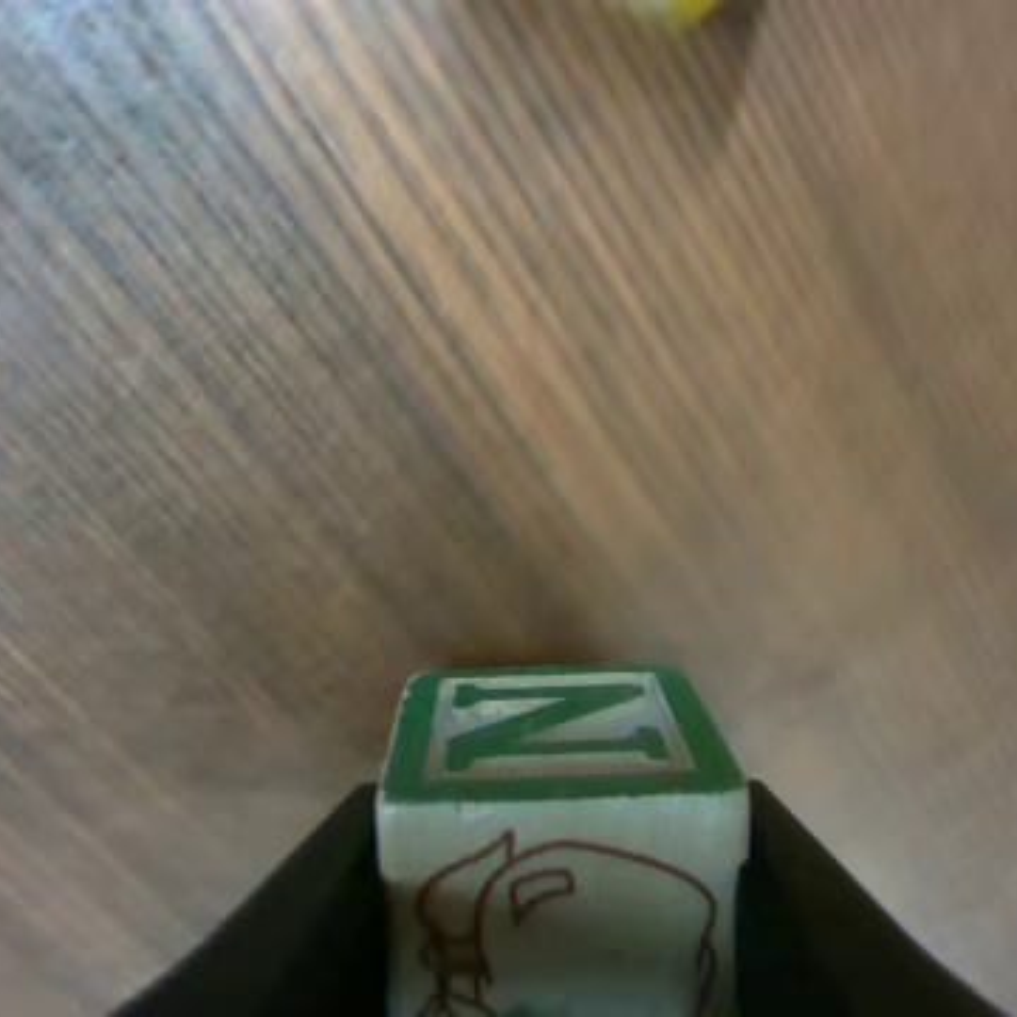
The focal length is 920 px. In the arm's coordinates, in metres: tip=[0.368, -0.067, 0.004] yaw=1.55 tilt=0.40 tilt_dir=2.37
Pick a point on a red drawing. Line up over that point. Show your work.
Red drawing: at (456, 959)
Going straight down, the gripper lands at: (557, 834)
Offset right in the image ≈ -0.014 m
Offset up in the image ≈ -0.001 m
Image right, in the arm's axes = (cos(yaw), sin(yaw)) = (cos(1.55), sin(1.55)) = (0.021, 1.000)
Image up, in the arm's axes = (-sin(yaw), cos(yaw)) = (-1.000, 0.021)
Move = offset right · image right + offset up · image up = -0.014 · (0.021, 1.000) + (-0.001) · (-1.000, 0.021) = (0.001, -0.014) m
Goal = tip + move = (0.368, -0.067) + (0.001, -0.014) = (0.369, -0.081) m
Distance to move = √(0.001² + (-0.014)²) = 0.014 m
Lined up before moving (within 0.02 m)? 0.014 < 0.02, so yes
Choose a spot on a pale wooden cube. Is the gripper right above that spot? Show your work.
Pale wooden cube: at (560, 800)
Going straight down, the gripper lands at: (557, 834)
Offset right in the image ≈ -0.005 m
Offset up in the image ≈ 0.013 m
Image right, in the arm's axes = (cos(yaw), sin(yaw)) = (cos(1.55), sin(1.55)) = (0.021, 1.000)
Image up, in the arm's axes = (-sin(yaw), cos(yaw)) = (-1.000, 0.021)
Move = offset right · image right + offset up · image up = -0.005 · (0.021, 1.000) + 0.013 · (-1.000, 0.021) = (-0.013, -0.005) m
Goal = tip + move = (0.368, -0.067) + (-0.013, -0.005) = (0.355, -0.072) m
Distance to move = √((-0.013)² + (-0.005)²) = 0.014 m
Lined up (within 0.02 m)? 0.014 < 0.02, so yes
